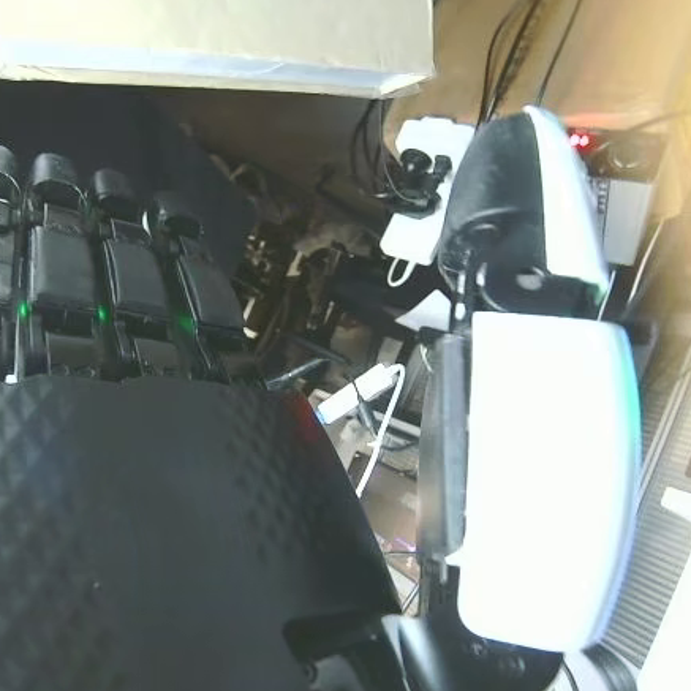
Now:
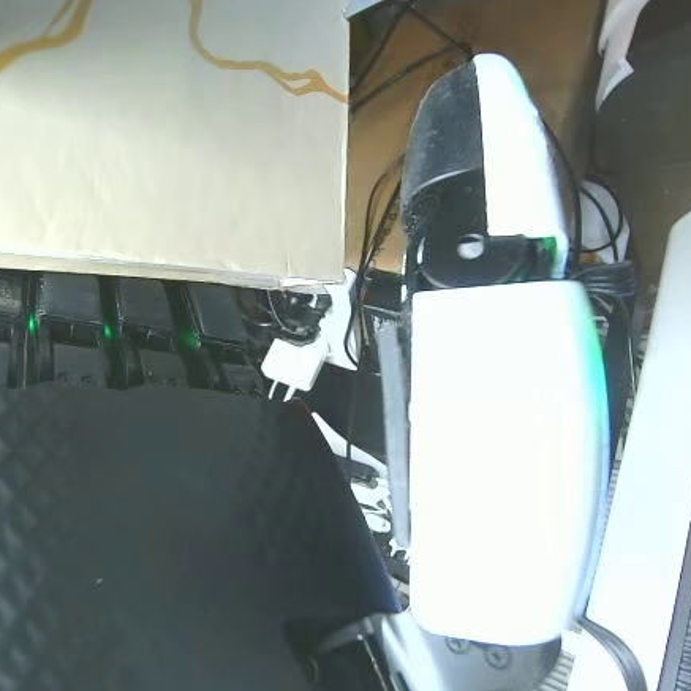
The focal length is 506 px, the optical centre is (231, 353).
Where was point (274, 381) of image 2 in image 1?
[395, 259]
